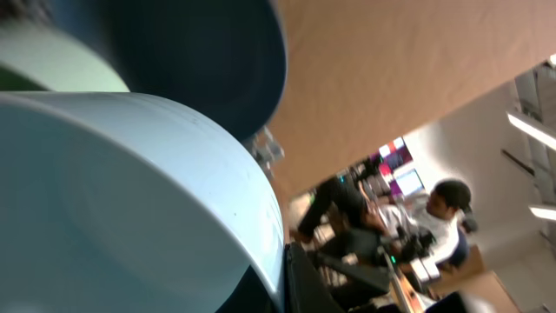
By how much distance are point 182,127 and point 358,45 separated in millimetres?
585

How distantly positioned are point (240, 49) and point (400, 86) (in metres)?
0.499

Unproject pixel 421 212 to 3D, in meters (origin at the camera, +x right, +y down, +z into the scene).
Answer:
(0.934, 0.367, 1.855)

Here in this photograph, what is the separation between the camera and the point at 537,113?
3163mm

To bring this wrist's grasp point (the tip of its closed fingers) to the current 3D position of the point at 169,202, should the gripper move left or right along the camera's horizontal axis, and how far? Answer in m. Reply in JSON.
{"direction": "left", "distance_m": 0.044}

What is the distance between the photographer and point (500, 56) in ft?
1.972

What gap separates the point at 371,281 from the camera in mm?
242

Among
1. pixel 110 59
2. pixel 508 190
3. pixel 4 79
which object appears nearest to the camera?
pixel 4 79

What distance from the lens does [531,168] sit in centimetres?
369.6

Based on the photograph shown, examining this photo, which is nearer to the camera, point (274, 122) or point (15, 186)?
point (15, 186)

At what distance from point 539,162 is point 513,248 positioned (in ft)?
5.036

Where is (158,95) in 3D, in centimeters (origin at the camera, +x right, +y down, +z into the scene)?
(-12.9, -6.5, 29.7)

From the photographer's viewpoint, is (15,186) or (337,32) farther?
(337,32)

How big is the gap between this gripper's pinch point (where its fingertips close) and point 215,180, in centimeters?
4.1

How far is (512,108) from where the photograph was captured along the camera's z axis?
337.8 cm

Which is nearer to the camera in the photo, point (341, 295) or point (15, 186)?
point (15, 186)

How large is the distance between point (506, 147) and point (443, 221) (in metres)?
2.668

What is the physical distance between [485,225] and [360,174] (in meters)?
3.110

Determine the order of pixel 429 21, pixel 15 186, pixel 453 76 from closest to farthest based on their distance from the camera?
pixel 15 186, pixel 429 21, pixel 453 76

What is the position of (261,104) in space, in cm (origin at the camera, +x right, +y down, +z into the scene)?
(-1.7, -4.6, 24.9)

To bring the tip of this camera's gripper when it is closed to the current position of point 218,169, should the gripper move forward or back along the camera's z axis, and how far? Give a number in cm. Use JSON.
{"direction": "back", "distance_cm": 2.2}

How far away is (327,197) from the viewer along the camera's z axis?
2099 mm

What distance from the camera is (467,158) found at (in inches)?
144.39

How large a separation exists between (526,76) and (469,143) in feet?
3.006

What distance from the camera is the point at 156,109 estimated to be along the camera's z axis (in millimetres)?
79

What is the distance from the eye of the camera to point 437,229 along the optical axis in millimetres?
1749

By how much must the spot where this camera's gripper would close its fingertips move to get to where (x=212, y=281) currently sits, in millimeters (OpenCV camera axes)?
(-30, 23, 33)
